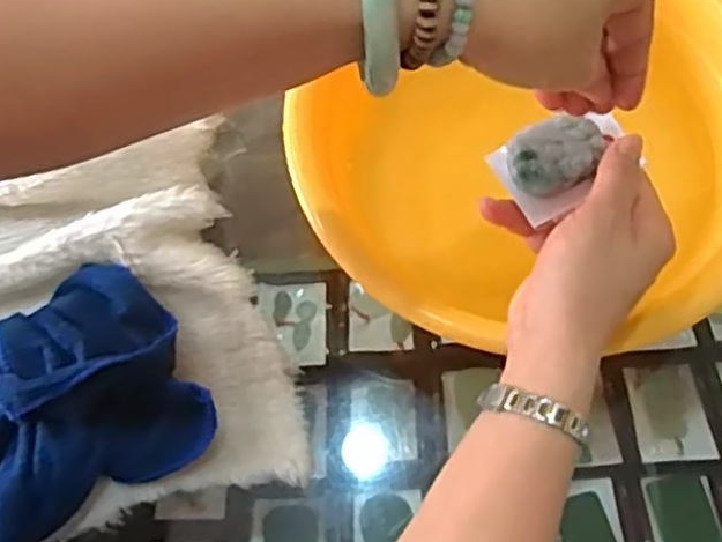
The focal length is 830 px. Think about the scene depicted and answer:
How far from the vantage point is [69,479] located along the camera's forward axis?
18.75 inches

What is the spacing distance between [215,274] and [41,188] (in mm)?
125

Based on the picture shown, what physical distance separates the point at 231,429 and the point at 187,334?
71 mm

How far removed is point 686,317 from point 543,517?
0.154 m

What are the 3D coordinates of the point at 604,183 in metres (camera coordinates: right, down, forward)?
(0.118, -0.043, 0.398)

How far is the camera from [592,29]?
31.0cm

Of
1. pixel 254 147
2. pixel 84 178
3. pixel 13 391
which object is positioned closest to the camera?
pixel 13 391

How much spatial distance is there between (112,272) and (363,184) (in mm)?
164

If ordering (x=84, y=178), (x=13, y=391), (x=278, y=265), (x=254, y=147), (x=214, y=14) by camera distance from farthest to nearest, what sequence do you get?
1. (x=254, y=147)
2. (x=278, y=265)
3. (x=84, y=178)
4. (x=13, y=391)
5. (x=214, y=14)

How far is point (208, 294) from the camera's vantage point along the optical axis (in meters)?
0.532

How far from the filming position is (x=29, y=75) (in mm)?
281

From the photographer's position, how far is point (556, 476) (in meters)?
0.345

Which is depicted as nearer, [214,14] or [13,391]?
[214,14]

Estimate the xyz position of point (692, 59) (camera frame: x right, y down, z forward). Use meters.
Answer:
(0.208, -0.133, 0.515)

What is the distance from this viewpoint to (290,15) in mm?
280

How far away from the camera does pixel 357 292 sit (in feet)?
2.125

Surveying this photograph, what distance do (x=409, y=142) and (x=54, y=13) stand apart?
0.985ft

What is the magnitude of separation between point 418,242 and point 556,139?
5.33 inches

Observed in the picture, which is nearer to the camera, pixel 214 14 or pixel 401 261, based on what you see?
pixel 214 14

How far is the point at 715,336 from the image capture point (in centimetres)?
60.6

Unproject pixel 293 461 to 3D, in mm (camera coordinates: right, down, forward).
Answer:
(-39, 112, 488)

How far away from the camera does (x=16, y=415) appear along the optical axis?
1.583 feet

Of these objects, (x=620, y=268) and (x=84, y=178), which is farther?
(x=84, y=178)
